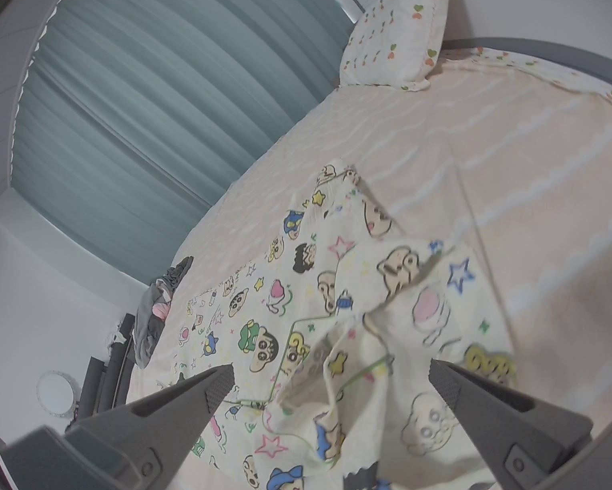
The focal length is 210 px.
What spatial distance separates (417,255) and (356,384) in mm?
111

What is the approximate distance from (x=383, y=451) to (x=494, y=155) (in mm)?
292

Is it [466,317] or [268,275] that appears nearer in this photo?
[466,317]

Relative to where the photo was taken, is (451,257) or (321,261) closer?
(451,257)

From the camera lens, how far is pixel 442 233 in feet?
0.525

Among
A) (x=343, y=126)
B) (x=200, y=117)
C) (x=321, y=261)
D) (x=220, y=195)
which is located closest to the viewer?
(x=321, y=261)

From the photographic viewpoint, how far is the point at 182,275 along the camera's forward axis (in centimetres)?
85.5

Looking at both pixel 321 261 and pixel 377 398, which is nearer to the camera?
pixel 377 398

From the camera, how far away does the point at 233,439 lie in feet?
0.564

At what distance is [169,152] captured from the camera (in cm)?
136.2

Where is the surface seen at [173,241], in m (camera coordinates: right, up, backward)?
(-1.309, 0.054, -1.886)

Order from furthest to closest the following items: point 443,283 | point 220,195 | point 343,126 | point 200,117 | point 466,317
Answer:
1. point 220,195
2. point 200,117
3. point 343,126
4. point 443,283
5. point 466,317

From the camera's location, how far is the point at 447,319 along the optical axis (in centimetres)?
11.6

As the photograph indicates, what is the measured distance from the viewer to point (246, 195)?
0.786 meters

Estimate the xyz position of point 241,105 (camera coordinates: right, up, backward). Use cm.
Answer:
(-44.2, 92.8, -122.6)

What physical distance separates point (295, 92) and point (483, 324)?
153.4 cm

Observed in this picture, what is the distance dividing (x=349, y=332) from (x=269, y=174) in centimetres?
67.6

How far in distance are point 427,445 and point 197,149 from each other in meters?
1.775

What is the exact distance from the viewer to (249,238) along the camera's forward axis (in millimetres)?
486

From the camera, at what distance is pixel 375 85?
56.1 centimetres

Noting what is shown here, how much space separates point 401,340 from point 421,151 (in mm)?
239

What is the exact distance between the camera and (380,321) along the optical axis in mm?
155

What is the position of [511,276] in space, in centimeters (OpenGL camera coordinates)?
(14.4, -1.9, -10.4)
